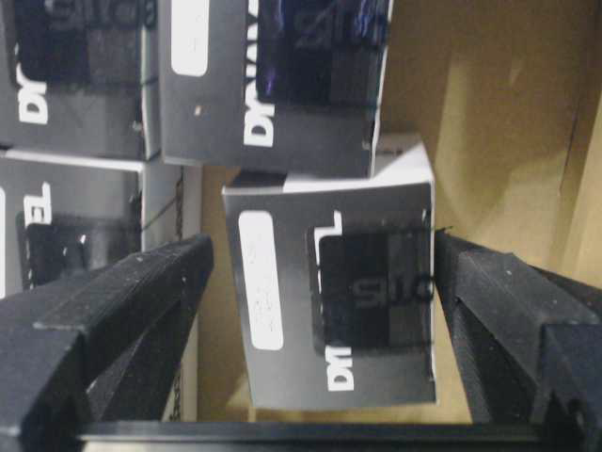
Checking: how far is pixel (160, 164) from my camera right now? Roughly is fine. 147 millimetres
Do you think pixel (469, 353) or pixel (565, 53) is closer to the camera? pixel (469, 353)
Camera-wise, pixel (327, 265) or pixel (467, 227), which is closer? pixel (327, 265)
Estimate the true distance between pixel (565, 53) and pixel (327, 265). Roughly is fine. 96 millimetres
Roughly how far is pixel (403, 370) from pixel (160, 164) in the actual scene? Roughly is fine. 77 millimetres
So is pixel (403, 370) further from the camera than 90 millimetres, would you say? yep
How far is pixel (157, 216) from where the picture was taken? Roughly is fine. 150 millimetres
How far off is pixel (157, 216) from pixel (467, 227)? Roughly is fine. 97 millimetres
